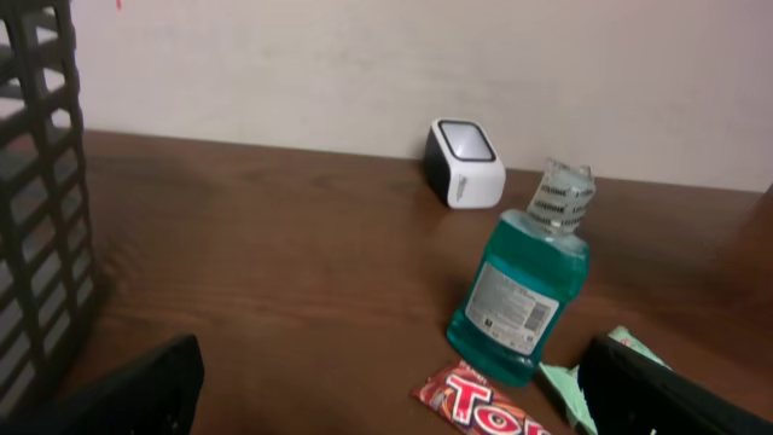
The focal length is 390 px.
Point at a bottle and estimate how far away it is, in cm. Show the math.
Pixel: (533, 270)
Opposite edges: (487, 245), (578, 291)
Size in pixels = √((578 - 487)² + (291 - 245)²) = 102 px
Real size ≈ 6.7 cm
Depth = focal length × real size / size in pixels = 390 × 6.7 / 102 = 25.6 cm
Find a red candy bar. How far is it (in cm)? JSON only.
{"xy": [457, 393], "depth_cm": 28.0}
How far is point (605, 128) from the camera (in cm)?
69.6
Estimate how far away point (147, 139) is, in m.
0.55
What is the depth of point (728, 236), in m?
0.64
